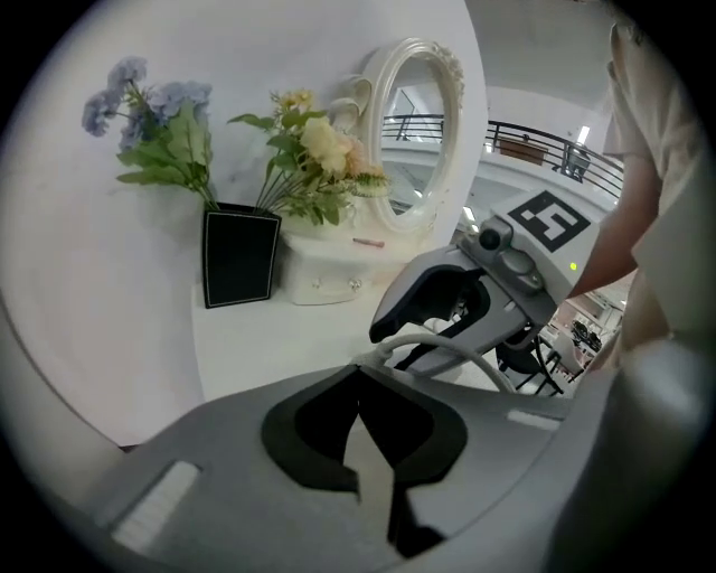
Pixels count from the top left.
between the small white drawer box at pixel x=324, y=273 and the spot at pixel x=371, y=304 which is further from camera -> The spot at pixel x=371, y=304.
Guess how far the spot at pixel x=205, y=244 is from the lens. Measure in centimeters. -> Roughly 14.0cm.
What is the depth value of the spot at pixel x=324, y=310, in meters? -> 0.267m, roughly.
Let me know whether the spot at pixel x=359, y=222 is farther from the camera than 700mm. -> no
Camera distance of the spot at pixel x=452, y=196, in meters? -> It's roughly 0.812m from the lens.
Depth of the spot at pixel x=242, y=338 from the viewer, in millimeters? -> The camera is 162mm from the spot at pixel x=242, y=338.
